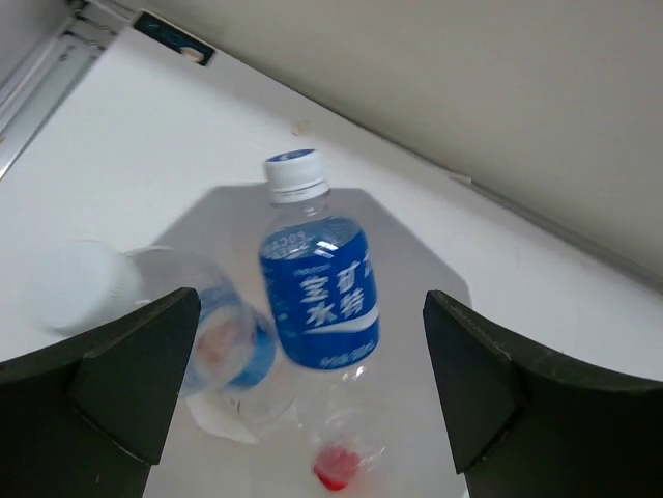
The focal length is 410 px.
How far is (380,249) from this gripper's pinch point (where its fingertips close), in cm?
42.1

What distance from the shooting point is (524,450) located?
0.242 feet

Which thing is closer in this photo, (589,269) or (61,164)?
(61,164)

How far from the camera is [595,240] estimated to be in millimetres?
661

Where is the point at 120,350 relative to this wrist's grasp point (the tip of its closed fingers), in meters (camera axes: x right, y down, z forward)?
(-0.043, 0.006, -0.054)

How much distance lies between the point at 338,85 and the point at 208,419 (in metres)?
0.453

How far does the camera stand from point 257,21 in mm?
509

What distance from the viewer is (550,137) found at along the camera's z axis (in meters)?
0.508

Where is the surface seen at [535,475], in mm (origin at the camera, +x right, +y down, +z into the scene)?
(38, 40, 73)

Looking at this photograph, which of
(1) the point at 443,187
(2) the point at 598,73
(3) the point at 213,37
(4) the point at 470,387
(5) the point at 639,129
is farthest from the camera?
(1) the point at 443,187

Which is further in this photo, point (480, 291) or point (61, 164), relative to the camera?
point (480, 291)

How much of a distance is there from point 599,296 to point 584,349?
9.8 cm

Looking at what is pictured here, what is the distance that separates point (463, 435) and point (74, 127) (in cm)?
54.3

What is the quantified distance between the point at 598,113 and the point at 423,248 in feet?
0.850

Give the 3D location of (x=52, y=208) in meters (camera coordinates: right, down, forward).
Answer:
(-0.305, -0.051, 0.453)

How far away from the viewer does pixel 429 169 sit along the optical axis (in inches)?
24.52

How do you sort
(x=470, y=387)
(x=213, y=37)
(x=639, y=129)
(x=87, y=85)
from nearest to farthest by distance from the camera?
(x=470, y=387) → (x=639, y=129) → (x=87, y=85) → (x=213, y=37)

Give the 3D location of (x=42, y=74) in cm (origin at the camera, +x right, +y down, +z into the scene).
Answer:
(-35.6, -22.6, 51.0)

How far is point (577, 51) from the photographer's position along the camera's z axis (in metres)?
0.402

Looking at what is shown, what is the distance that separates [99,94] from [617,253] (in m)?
0.814

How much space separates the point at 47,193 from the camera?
0.455 m

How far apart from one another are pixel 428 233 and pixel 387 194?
82mm

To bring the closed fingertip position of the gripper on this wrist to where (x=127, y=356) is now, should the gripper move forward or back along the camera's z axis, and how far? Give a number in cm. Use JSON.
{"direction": "back", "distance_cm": 5.0}

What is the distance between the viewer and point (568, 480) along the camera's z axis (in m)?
0.065

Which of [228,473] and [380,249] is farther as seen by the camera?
[380,249]

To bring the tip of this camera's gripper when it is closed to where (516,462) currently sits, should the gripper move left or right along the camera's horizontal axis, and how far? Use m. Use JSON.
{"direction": "right", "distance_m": 0.042}

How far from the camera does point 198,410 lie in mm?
433
